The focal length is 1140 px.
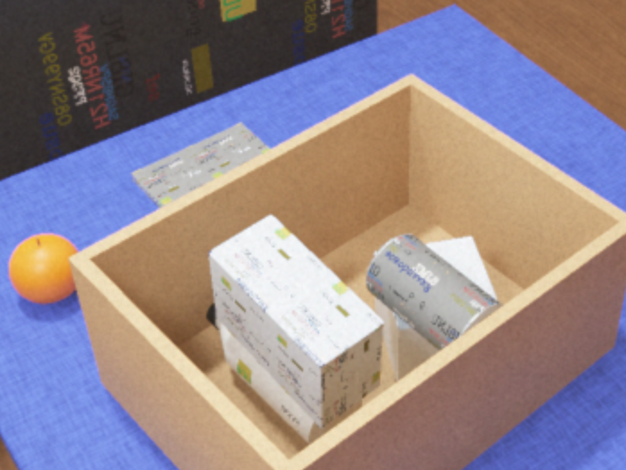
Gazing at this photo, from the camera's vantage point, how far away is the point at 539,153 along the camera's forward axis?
1.328 meters

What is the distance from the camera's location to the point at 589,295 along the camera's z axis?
100.3 cm

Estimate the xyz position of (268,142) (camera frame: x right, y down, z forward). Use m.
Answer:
(-0.053, -0.110, 1.362)

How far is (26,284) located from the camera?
3.774 ft

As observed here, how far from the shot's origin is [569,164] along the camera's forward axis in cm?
131.1

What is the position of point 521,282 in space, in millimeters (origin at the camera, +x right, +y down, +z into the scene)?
(215, 50, 1166)

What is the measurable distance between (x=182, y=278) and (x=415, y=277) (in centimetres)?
23.2

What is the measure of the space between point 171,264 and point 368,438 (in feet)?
0.951

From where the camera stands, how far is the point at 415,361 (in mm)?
1066

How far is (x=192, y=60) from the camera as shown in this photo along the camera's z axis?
1648mm

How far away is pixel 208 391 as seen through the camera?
882mm

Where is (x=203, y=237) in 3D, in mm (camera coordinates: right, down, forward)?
(-102, 2, 1074)

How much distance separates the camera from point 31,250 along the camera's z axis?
1154 millimetres

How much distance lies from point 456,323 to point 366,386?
9.9 cm

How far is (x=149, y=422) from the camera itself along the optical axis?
1040mm

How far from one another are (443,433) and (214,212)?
0.970ft
